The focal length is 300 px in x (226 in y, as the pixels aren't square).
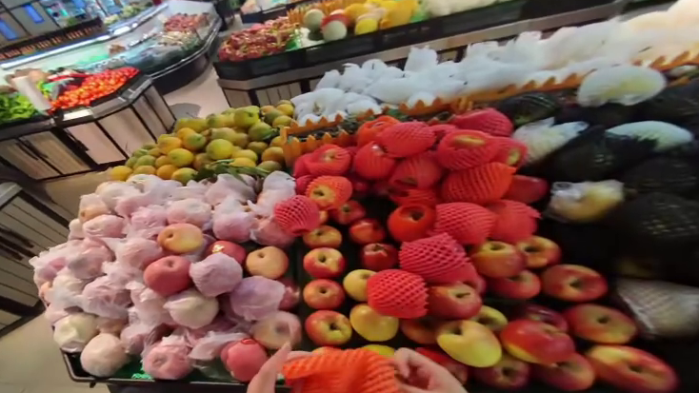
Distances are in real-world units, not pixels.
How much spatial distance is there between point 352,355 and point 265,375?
0.301 ft

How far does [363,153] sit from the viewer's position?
2.123ft

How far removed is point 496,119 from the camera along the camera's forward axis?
2.209 ft

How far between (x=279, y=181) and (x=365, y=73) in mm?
672

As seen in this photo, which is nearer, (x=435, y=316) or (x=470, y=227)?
(x=435, y=316)

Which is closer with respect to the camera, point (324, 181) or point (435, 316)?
point (435, 316)

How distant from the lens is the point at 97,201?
0.638 metres

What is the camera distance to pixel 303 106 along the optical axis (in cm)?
110.0

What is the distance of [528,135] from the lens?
0.636m

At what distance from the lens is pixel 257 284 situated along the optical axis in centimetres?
46.4

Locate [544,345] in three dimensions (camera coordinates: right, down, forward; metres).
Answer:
(0.226, 0.242, 0.412)

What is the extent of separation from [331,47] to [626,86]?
2.143 metres

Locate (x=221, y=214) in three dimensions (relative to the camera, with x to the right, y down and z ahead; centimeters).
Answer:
(-26.7, 4.6, 58.6)

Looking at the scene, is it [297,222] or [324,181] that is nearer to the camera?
[297,222]

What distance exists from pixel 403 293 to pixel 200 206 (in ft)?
1.472

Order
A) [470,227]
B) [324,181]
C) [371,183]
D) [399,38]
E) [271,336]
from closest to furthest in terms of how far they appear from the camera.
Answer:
1. [271,336]
2. [470,227]
3. [324,181]
4. [371,183]
5. [399,38]

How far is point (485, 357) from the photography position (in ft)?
1.330

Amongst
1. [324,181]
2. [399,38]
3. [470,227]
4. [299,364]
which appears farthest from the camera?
[399,38]

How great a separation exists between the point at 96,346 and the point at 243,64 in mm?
2567

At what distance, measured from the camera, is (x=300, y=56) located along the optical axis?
2.410 metres

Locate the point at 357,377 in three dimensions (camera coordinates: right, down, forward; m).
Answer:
(0.010, 0.237, 0.280)

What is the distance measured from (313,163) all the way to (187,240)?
0.328m

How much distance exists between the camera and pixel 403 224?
55.1 cm
